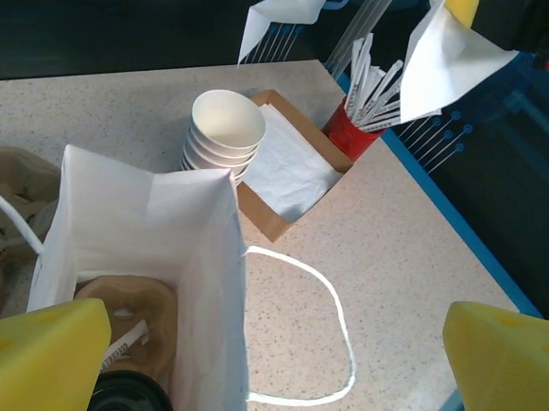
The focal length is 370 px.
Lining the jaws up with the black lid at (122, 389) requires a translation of 117 millimeters to the left and 196 millimeters down.
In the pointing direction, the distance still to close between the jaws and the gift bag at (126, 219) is 171 millimeters.
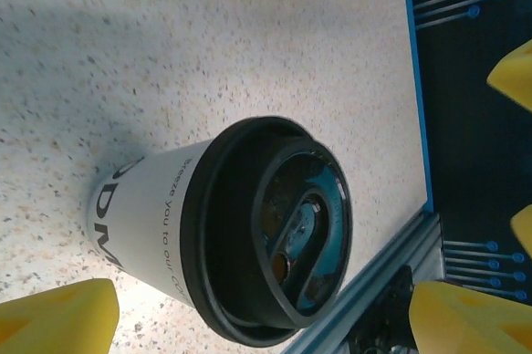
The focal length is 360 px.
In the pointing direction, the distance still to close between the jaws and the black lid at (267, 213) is 35 millimeters.
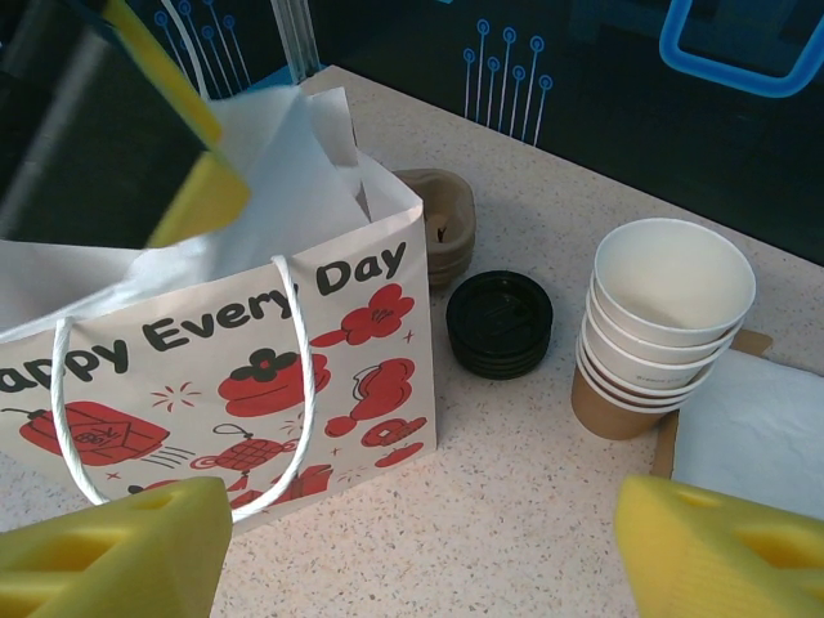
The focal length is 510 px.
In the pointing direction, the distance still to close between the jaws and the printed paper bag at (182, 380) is 121 millimeters.
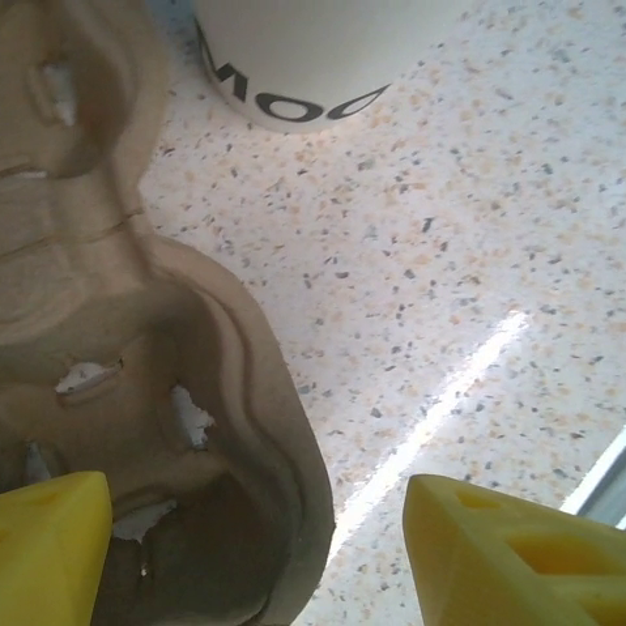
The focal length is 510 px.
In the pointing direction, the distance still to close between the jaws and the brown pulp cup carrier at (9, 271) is 38 millimeters.
